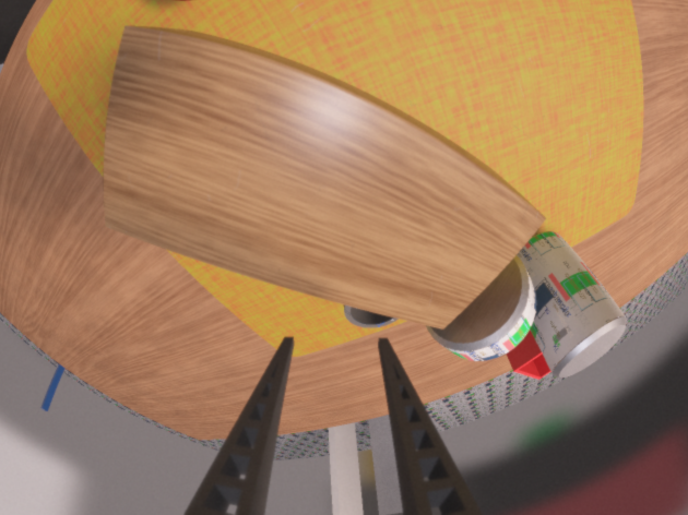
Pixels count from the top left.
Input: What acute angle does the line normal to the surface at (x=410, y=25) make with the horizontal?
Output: ~90°.
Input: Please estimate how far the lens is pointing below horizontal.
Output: ~50°.
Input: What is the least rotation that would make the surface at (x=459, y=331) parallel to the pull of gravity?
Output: ~0°.
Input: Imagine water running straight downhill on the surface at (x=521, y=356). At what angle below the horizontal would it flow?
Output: ~90°.
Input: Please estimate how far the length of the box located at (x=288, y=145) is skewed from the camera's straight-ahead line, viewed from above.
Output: ~59°.
